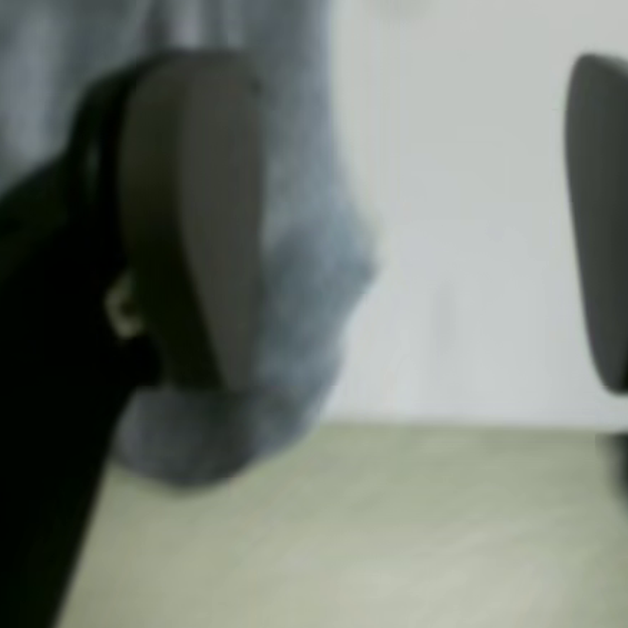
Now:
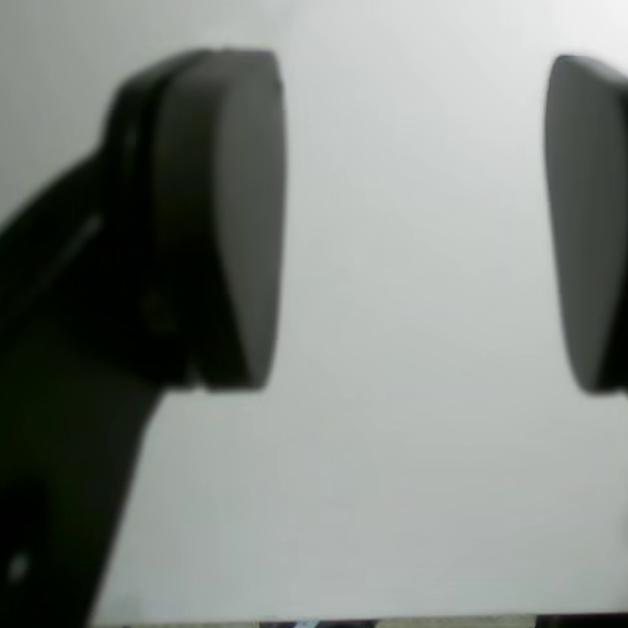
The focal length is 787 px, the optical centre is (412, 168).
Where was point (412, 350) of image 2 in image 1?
[405, 98]
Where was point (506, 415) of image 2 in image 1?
[539, 196]
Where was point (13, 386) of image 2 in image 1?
on the gripper
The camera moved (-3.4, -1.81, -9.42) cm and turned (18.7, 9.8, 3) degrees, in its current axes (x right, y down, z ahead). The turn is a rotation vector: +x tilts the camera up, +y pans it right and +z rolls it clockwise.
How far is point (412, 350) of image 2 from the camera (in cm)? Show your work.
Same point in image 1: (405, 98)
Lens distortion: small
Without the rotation = (405, 98) rotated by (-18.7, -9.8, -3) degrees = (269, 364)
Shift in x = 269 - 412 = -143 px
Pixels from centre = 269 - 412 = -143 px
Depth = (focal length * move right - pixels from centre * move ahead) / shift = (787 * (-3.4) - (-143) * (-9.42)) / (-143) = (-2675.8 - 1347.06) / (-143) = -4022.86 / (-143) = 28.1 cm
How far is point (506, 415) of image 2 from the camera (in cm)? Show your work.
Same point in image 1: (539, 196)
Lens distortion: small
Without the rotation = (539, 196) rotated by (-18.7, -9.8, -3) degrees = (414, 461)
Shift in x = 414 - 506 = -92 px
Pixels from centre = 414 - 412 = 2 px
Depth = (focal length * move right - pixels from centre * move ahead) / shift = (787 * (-3.4) - 2 * (-9.42)) / (-92) = (-2675.8 - (-18.84)) / (-92) = -2656.96 / (-92) = 28.9 cm
